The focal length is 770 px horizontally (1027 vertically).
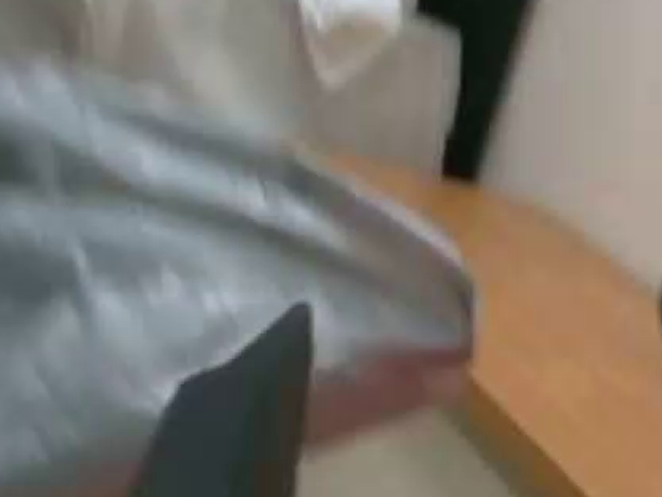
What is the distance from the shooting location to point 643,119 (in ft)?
2.227

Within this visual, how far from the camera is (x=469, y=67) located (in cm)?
80.7

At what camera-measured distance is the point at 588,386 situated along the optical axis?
409 millimetres

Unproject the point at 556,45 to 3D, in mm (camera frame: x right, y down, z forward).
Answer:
(229, -155, 767)

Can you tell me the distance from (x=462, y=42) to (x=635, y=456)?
49.9 centimetres

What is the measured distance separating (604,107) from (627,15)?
0.221ft

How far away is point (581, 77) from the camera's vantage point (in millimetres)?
739

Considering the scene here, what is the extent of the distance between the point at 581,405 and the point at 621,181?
35.6 cm

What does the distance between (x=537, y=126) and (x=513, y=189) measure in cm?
5.6

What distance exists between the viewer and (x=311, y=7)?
64.8 cm

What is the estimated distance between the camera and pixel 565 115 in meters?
0.753

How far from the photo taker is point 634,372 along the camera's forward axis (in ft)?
1.501

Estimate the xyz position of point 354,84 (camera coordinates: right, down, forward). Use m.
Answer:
(0.022, -0.109, 0.694)

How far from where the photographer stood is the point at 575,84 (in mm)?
745

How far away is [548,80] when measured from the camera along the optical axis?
77.3 centimetres

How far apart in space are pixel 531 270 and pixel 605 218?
192mm

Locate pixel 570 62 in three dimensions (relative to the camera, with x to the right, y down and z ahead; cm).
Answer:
(23.9, -13.9, 75.1)
